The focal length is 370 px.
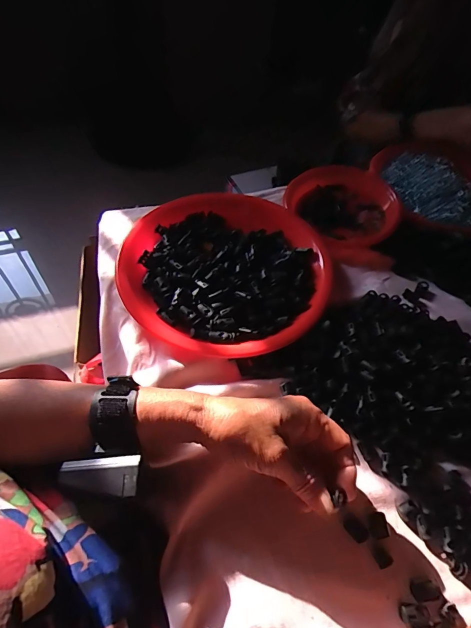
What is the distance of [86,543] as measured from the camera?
276 millimetres

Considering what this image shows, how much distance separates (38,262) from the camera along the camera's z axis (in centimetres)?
223.6

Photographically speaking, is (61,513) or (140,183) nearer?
(61,513)

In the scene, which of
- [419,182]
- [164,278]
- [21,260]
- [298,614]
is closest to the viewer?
[298,614]

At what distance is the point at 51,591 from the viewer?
0.219 m

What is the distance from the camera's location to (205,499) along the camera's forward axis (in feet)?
1.024

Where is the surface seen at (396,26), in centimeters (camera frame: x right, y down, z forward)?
(28.8, -51.4, 66.2)

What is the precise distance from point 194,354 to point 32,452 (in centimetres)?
16.4

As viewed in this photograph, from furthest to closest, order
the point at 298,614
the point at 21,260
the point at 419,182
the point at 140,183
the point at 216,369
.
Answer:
the point at 21,260
the point at 140,183
the point at 419,182
the point at 216,369
the point at 298,614

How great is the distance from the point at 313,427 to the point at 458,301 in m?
0.299

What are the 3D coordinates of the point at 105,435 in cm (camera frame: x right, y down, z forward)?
(-10.5, 9.8, 29.8)

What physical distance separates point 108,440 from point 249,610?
167 millimetres

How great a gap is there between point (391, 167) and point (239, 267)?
335 millimetres

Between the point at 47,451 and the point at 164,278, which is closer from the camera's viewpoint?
the point at 47,451

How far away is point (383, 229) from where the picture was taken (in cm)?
50.3

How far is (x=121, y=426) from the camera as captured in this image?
298 millimetres

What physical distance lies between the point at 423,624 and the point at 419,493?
0.094 meters

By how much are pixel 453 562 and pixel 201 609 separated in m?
0.208

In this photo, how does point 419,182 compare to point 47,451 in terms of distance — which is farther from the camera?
point 419,182

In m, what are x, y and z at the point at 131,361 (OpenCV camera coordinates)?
(-0.111, 0.050, 0.394)

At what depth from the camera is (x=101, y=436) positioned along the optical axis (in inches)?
11.72

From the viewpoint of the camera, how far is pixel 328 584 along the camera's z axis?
0.966 feet

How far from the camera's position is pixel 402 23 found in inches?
25.66
